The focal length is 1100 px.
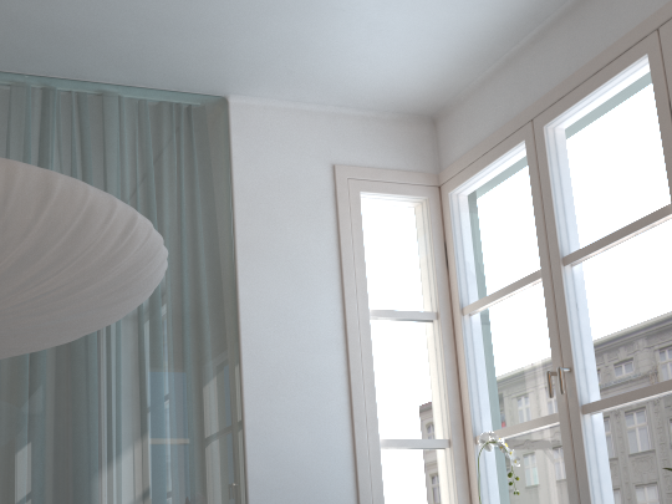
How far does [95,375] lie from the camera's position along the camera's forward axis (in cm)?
394

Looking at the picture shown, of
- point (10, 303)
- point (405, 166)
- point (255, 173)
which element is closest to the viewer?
point (10, 303)

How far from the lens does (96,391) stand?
3.92m

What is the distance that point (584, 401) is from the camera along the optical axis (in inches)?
836

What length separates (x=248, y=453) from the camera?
409cm

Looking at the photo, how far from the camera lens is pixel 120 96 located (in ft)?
14.2

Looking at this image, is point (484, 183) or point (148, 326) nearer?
point (148, 326)

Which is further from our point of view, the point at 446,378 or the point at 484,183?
the point at 484,183

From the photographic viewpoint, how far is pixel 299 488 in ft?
13.5

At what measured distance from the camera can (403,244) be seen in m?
33.2

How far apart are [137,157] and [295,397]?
112cm

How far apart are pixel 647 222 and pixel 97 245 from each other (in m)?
1.96

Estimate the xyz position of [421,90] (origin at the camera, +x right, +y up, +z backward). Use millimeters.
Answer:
(345, 663, -4628)

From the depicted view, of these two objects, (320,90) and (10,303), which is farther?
(320,90)

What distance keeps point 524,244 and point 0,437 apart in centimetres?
2782

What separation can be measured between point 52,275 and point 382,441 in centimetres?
224

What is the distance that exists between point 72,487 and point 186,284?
2.92 ft

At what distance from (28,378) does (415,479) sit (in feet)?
94.4

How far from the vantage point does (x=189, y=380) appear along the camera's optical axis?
4080 millimetres

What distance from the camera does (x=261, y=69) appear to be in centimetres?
432

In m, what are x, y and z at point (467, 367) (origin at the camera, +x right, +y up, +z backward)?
(0.53, -0.47, -4.52)

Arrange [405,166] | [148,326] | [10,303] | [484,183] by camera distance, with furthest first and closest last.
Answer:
[484,183] > [405,166] > [148,326] > [10,303]

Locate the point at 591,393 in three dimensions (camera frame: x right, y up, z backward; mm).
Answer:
(8528, -4786, -37754)
